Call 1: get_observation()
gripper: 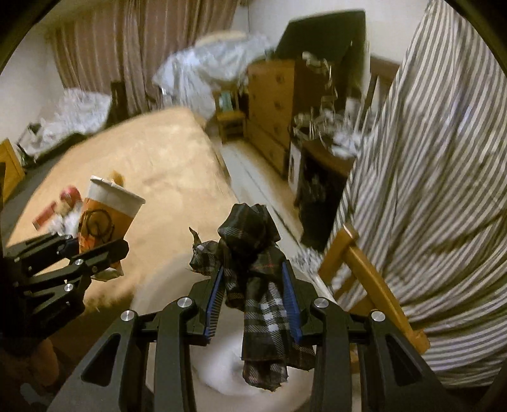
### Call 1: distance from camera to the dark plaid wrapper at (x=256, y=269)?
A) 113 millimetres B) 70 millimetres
A

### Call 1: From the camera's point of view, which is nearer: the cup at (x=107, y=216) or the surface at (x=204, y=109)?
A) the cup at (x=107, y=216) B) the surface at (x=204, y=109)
A

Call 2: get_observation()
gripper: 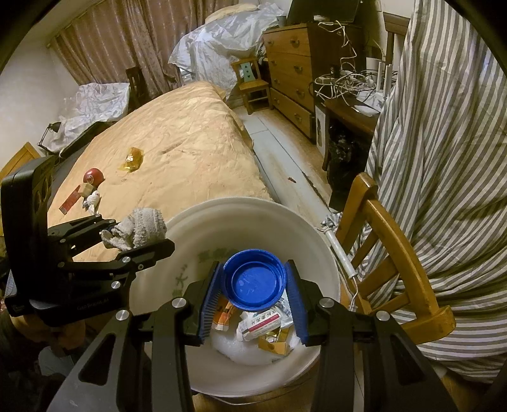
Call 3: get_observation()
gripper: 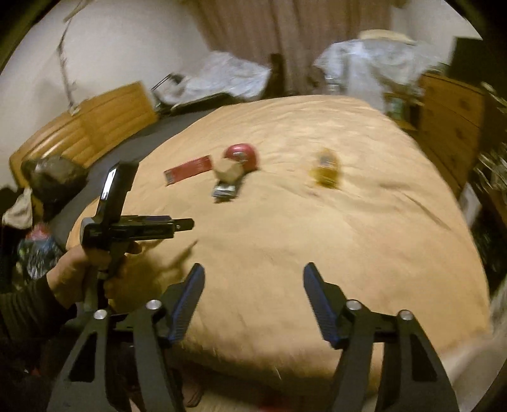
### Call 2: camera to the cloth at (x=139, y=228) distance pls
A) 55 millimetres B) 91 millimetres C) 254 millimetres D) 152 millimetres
D

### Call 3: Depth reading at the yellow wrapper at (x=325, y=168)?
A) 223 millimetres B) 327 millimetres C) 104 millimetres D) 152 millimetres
B

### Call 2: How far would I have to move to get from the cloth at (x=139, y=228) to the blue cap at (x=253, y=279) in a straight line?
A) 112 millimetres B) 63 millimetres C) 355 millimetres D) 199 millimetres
A

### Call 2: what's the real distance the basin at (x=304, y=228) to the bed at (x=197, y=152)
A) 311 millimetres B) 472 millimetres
A

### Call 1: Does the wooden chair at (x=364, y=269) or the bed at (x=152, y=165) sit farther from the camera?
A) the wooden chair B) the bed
B

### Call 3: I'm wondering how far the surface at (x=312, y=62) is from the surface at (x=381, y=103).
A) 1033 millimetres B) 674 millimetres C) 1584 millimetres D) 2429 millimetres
A

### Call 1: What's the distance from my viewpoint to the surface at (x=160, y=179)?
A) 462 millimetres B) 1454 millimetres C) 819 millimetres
A

